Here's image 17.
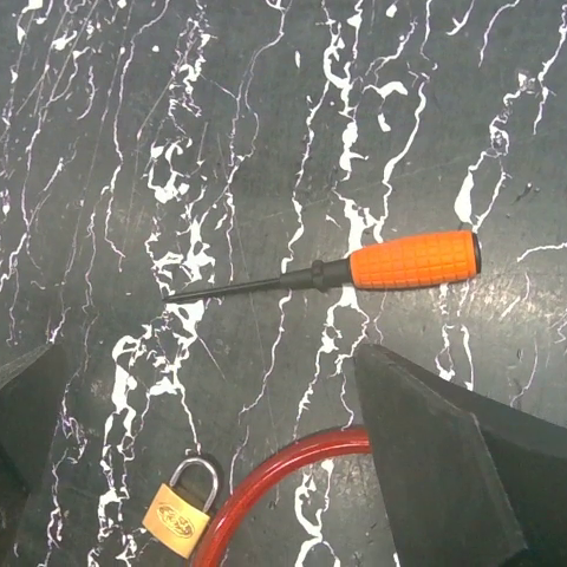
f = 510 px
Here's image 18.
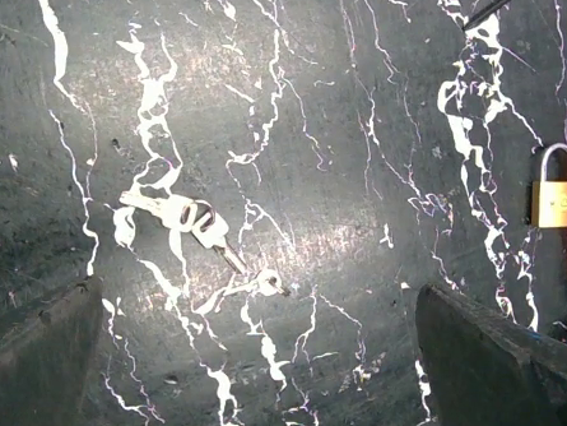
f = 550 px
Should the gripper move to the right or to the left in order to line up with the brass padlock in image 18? right
